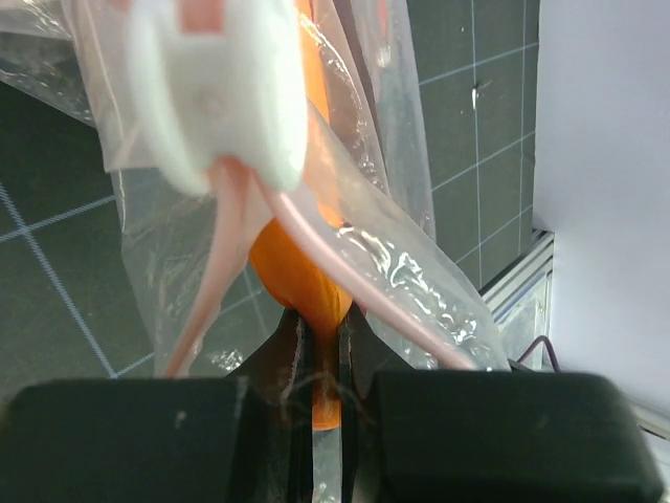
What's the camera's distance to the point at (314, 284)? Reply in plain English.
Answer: The camera sees the point at (314, 284) at a depth of 10.9 centimeters.
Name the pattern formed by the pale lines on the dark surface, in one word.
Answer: Grid
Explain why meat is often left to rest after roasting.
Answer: So it keeps its juices
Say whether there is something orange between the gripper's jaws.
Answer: Yes, the jaws are closed around something orange.
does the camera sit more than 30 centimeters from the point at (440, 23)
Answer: yes
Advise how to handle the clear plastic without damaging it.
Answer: Grip it gently and avoid tearing
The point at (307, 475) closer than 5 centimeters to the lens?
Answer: no
